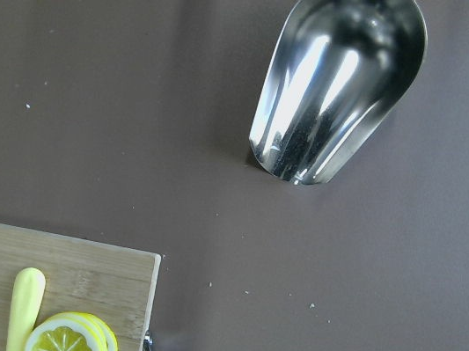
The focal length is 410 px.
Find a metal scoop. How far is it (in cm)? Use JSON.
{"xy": [348, 56], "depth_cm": 29.0}
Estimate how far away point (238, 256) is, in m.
0.320
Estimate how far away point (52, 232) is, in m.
0.327
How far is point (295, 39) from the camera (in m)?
0.284
